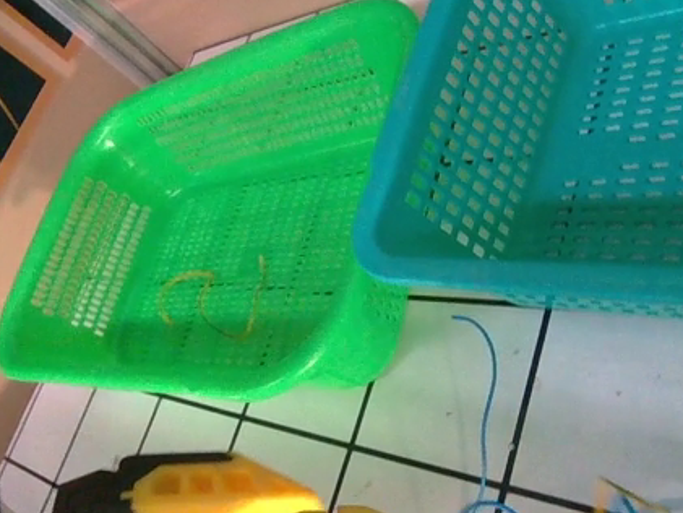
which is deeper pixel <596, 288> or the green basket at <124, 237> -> The green basket at <124, 237>.
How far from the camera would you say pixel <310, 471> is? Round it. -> 39 centimetres.
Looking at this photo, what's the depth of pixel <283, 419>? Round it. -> 42 centimetres.
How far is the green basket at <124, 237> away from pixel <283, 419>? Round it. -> 28 centimetres.
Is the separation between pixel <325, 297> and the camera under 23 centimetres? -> Nope.
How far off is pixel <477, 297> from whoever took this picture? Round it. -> 38 centimetres.
